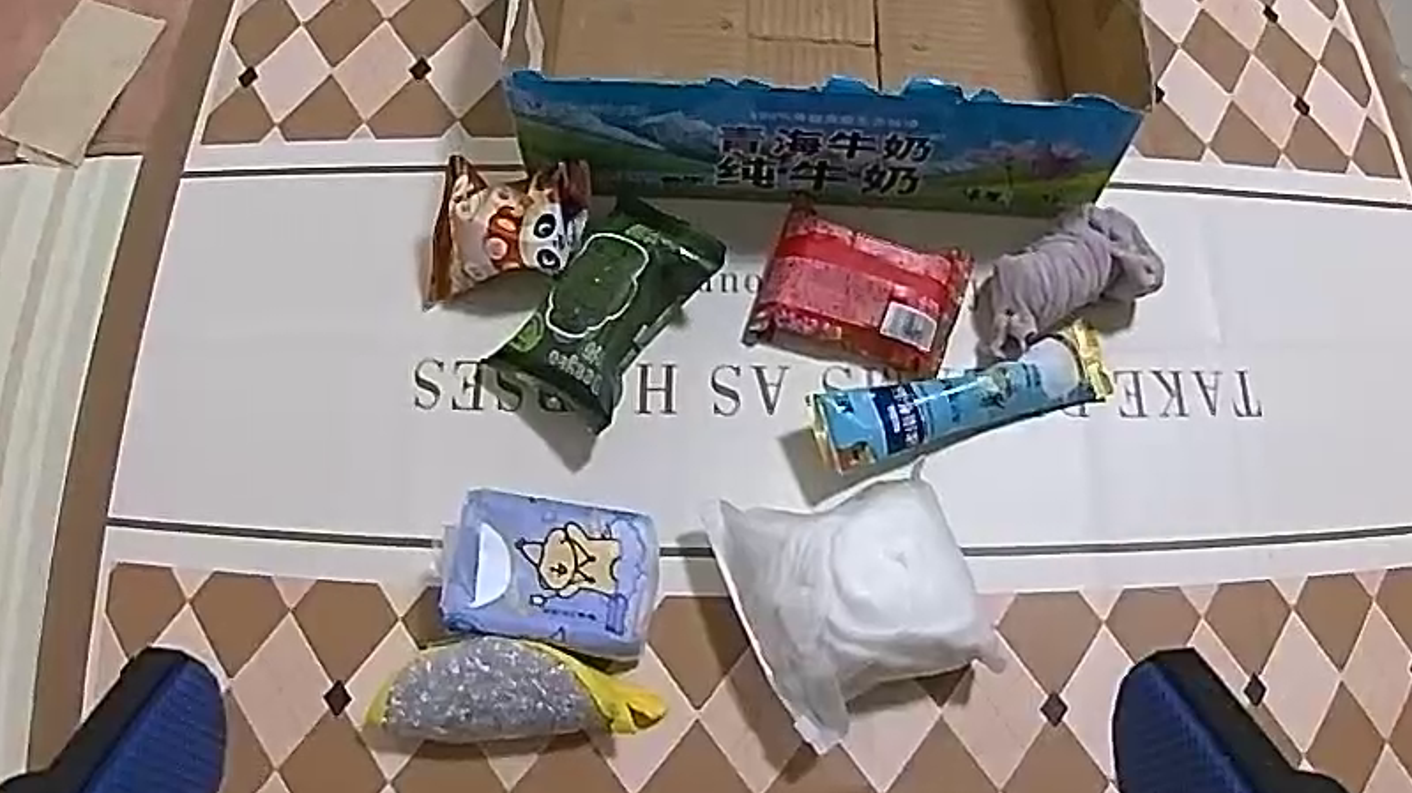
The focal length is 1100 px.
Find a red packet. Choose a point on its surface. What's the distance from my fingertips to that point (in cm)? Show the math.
Where the fingertips would meet: pixel (650, 624), depth ≈ 13.1 cm
Red packet: pixel (868, 283), depth ≈ 54.4 cm
Ahead = object depth - fingertip depth = 54.4 - 13.1 = 41.3 cm
Right of the fingertips ≈ 10.9 cm
Down from the fingertips ≈ -6.3 cm
Distance = sqrt(ahead^2 + right^2 + down^2) = sqrt(41.3^2 + 10.9^2 + (-6.3)^2) = 43.2 cm
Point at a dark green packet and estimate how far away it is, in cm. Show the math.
Location: (605, 311)
Edge pixels: (537, 407), (671, 216)
Apparent size = sqrt((671 - 537)^2 + (407 - 216)^2) = 233 px
Real size ≈ 11.7 cm
Depth = focal length * real size / apparent size = 1100 * 11.7 / 233 = 55.2 cm
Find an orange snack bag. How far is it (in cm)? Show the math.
Location: (493, 230)
Edge pixels: (435, 228), (583, 237)
Apparent size = sqrt((583 - 435)^2 + (237 - 228)^2) = 148 px
Real size ≈ 7.5 cm
Depth = focal length * real size / apparent size = 1100 * 7.5 / 148 = 55.7 cm
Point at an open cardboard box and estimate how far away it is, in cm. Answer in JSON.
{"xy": [815, 154], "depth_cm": 54.0}
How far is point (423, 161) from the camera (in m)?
0.59
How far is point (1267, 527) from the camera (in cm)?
49.8
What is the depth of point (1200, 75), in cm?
62.0
